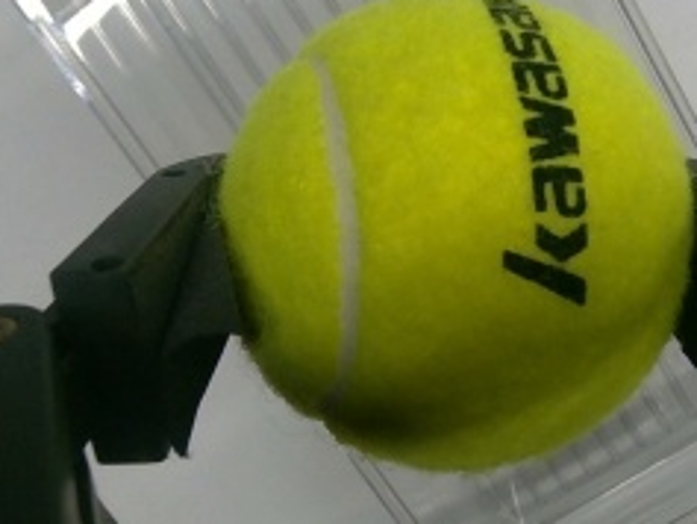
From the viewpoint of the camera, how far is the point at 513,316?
2.24 inches

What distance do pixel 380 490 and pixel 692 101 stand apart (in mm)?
166

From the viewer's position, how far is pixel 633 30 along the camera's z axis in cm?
18.3

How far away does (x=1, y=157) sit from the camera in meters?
0.208

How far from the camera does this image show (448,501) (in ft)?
0.740

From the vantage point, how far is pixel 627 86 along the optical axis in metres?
0.064

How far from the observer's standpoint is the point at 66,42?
0.197 meters

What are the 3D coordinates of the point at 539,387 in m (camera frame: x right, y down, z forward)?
(0.019, 0.012, 0.061)

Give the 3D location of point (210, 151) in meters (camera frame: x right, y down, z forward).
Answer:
(-0.042, -0.034, 0.202)

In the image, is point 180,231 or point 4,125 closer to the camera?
point 180,231

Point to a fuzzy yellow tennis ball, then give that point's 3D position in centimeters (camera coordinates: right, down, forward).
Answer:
[460, 222], at (1.0, -0.3, 5.5)

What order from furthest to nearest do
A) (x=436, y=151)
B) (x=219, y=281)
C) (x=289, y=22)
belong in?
(x=289, y=22) → (x=219, y=281) → (x=436, y=151)

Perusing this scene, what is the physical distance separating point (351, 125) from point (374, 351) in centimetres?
2.1

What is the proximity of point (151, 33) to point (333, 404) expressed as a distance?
0.162 meters

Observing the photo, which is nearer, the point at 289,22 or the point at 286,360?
the point at 286,360

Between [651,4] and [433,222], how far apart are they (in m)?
0.168

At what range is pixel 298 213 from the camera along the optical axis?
0.062 meters

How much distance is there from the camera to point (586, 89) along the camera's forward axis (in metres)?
0.060
